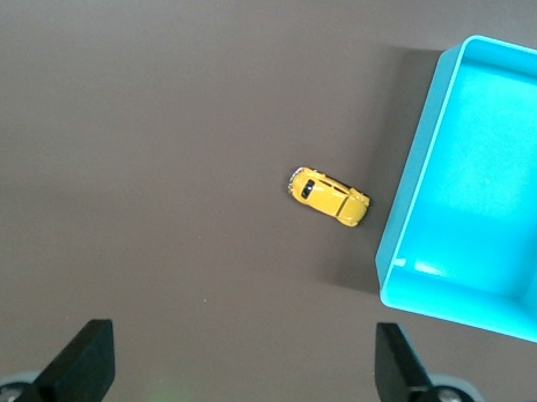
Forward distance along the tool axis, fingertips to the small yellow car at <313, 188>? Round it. Roughly 42 cm ahead of the tips.
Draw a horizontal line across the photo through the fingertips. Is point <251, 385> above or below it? In the photo, point <251, 385> is below the fingertips.
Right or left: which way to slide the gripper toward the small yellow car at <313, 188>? I'm going with right.
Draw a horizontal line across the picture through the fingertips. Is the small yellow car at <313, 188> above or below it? In the picture, the small yellow car at <313, 188> is above the fingertips.
